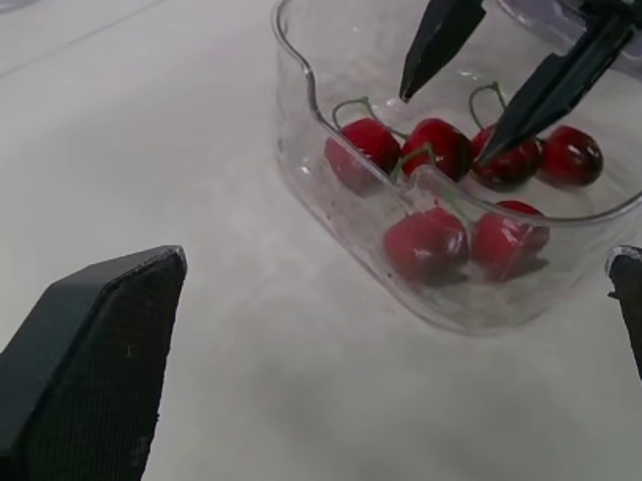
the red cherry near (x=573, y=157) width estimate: 26 millimeters
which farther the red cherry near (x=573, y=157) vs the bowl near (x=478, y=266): The red cherry
